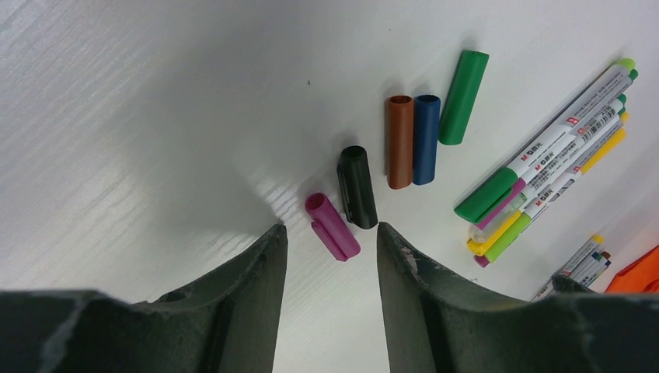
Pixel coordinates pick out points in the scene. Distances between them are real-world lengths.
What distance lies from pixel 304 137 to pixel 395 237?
0.052m

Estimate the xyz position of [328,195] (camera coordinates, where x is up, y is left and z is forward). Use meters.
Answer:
(-0.004, 0.003, 0.152)

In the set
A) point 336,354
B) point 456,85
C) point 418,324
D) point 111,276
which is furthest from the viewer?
point 336,354

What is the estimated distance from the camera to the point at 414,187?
0.585ft

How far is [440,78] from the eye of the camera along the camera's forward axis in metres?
0.149

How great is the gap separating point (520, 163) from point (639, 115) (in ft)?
0.483

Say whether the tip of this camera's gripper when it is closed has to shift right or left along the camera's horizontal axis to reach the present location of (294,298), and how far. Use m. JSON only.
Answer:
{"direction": "left", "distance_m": 0.019}

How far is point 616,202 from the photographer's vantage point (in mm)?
336

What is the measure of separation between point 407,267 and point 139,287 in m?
0.105

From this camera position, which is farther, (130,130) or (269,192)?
(269,192)

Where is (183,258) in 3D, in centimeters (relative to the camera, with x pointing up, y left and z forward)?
(-2.8, 6.1, 13.3)

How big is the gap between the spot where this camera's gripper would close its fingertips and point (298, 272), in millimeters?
35

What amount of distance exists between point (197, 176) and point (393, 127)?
0.080m

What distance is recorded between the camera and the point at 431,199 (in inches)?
7.47

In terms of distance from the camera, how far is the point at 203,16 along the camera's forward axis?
0.315 ft

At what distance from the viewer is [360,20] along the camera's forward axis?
0.119 metres

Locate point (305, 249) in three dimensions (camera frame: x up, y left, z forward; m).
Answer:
(-0.030, 0.015, 0.163)

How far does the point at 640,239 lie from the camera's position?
453 mm

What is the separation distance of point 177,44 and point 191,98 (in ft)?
0.052

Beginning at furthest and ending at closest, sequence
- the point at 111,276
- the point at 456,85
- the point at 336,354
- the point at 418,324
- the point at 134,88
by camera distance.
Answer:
the point at 336,354, the point at 456,85, the point at 111,276, the point at 134,88, the point at 418,324

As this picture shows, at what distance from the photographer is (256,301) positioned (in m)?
0.089

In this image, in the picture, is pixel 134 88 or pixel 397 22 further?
pixel 397 22

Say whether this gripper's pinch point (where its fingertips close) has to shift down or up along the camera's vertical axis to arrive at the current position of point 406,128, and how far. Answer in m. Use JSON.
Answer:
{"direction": "up", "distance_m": 0.043}

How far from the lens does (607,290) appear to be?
50.9cm

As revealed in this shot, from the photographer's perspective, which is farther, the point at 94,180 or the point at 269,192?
the point at 269,192

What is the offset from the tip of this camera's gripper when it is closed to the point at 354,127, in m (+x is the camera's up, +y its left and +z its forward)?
(0.044, -0.010, -0.009)

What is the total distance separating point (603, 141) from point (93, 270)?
0.303 m
